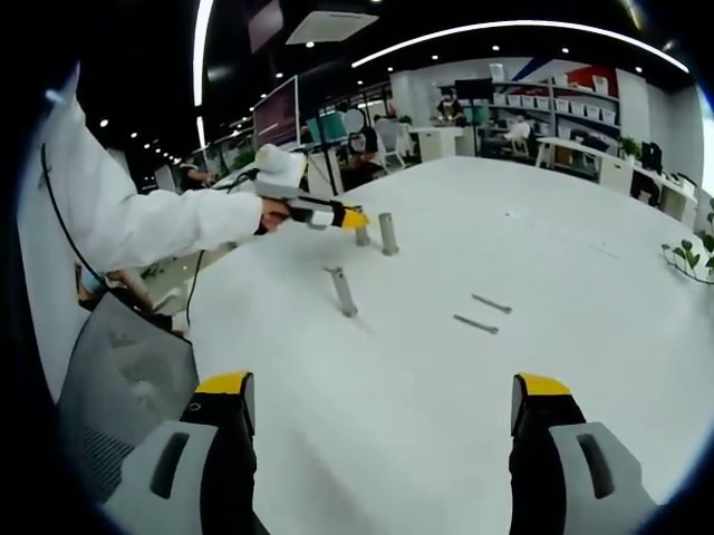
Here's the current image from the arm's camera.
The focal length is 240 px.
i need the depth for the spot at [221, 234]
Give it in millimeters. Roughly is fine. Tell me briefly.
About 271 mm.

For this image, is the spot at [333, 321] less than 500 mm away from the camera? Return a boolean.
True

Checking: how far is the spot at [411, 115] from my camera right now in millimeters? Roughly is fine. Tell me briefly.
Close to 4849 mm.

